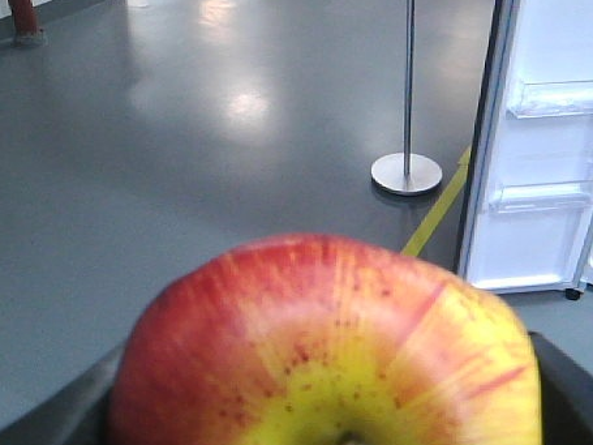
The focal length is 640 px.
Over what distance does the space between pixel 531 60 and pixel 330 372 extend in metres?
1.457

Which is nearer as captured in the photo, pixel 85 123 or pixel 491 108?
pixel 491 108

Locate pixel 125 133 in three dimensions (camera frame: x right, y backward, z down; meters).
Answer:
(-0.726, -2.810, -0.379)

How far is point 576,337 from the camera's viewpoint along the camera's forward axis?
1771mm

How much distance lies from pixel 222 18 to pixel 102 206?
6.384 feet

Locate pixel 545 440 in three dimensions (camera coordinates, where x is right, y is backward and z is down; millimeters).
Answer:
(36, -93, 32)

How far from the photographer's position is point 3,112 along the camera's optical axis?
2.987 m

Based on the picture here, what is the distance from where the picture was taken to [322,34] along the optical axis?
3.692 metres

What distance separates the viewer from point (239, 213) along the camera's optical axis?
2.312m

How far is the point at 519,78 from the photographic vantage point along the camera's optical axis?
4.638 ft

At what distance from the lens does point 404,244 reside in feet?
6.979

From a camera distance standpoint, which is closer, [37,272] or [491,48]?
[491,48]

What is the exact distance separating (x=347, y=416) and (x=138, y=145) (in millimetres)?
2739

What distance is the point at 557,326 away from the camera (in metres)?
1.806

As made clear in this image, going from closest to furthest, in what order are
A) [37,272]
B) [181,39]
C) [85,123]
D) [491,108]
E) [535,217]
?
1. [491,108]
2. [535,217]
3. [37,272]
4. [85,123]
5. [181,39]

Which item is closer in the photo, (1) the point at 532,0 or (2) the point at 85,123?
(1) the point at 532,0

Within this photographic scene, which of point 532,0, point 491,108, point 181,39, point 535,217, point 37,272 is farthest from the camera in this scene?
point 181,39

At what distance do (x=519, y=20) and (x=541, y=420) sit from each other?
138.0 cm

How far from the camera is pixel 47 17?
12.412 ft

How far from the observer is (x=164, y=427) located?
9.0cm

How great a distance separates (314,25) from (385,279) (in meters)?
3.896

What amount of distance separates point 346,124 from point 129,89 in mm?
1090

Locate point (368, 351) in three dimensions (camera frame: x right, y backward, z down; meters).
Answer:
(0.010, -0.089, 0.018)
